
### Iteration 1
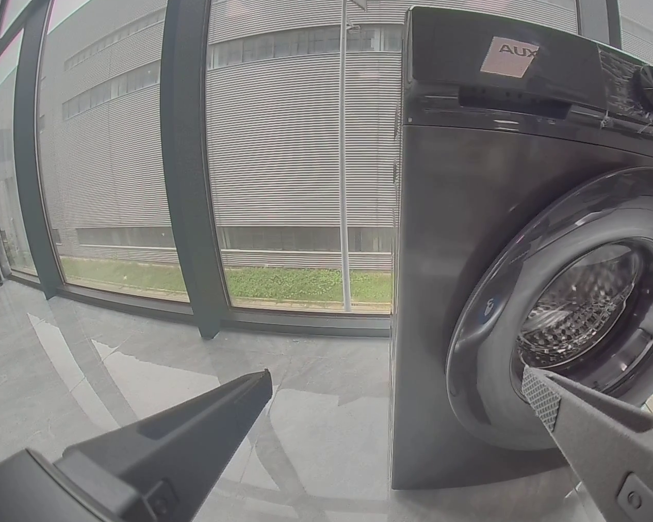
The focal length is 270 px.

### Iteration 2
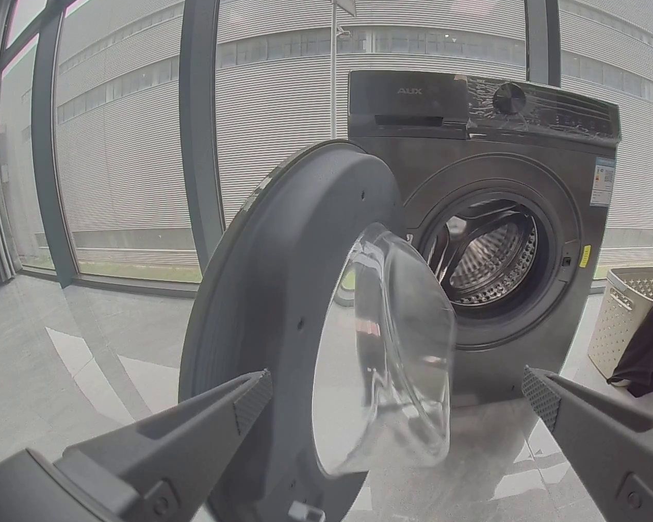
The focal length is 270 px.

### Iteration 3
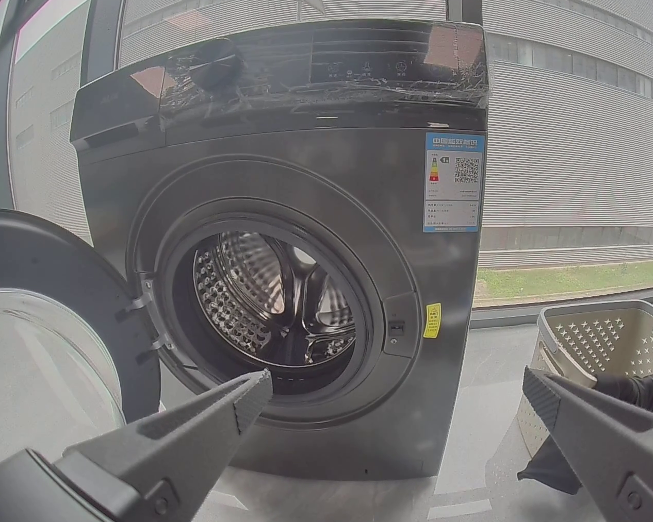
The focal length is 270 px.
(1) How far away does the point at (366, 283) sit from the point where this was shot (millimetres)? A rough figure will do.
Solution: 324 millimeters.
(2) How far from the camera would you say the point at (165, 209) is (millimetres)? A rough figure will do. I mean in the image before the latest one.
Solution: 1355 millimeters.
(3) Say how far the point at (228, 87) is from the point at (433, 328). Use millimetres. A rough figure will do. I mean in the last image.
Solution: 374 millimeters.
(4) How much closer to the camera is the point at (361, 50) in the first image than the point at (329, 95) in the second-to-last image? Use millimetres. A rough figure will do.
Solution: 277 millimeters.
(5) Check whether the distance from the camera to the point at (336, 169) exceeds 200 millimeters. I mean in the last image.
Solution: Yes.
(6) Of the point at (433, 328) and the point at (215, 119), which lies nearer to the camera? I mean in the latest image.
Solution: The point at (215, 119).
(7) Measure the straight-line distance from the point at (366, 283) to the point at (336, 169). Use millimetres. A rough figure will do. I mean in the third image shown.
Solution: 140 millimeters.
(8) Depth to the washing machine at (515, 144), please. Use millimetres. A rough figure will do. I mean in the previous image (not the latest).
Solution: 376 millimeters.
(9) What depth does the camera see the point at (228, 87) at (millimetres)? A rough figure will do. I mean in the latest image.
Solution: 251 millimeters.
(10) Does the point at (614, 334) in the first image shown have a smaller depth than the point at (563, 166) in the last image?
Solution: Yes.
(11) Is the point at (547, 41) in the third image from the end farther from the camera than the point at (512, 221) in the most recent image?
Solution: No.
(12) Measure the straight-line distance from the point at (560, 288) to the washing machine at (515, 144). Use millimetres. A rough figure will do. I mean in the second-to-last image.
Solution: 364 millimeters.
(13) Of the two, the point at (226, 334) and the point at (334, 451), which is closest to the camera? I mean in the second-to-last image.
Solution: The point at (226, 334).
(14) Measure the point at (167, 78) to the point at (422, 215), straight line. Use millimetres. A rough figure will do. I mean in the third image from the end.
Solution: 983 millimeters.
